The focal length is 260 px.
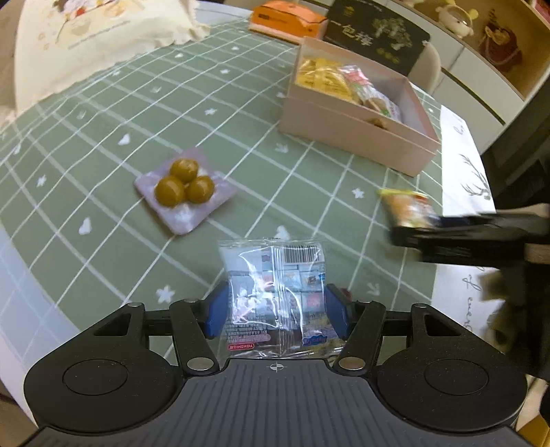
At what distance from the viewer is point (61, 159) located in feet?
0.692

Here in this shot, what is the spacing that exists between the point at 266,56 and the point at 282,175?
28.9cm

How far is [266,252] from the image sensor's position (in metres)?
0.157

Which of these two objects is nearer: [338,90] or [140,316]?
[140,316]

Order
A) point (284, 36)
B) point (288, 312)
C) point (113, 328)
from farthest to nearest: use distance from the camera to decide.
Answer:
1. point (284, 36)
2. point (288, 312)
3. point (113, 328)

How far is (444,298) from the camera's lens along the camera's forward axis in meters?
0.237

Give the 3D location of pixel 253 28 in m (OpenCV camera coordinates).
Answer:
(-0.047, -0.446, 0.449)

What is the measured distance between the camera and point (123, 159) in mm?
230

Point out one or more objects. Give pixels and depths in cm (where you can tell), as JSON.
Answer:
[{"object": "cream printed cushion", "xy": [96, 31]}, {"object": "black bag", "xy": [374, 37], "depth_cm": 43.1}, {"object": "pink box", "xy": [357, 137], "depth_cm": 28.3}, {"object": "orange box", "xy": [285, 20], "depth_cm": 41.8}]

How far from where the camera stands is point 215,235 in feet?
0.707

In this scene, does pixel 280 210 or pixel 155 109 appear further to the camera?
pixel 155 109

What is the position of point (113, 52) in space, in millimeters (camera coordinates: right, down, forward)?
(-279, -303, 302)

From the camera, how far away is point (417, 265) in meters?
0.250

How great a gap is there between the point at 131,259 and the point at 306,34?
1.738ft

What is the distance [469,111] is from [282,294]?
1.423 m

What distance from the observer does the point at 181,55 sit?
0.351 meters

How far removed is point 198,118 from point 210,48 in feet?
0.725

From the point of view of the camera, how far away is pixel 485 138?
972mm
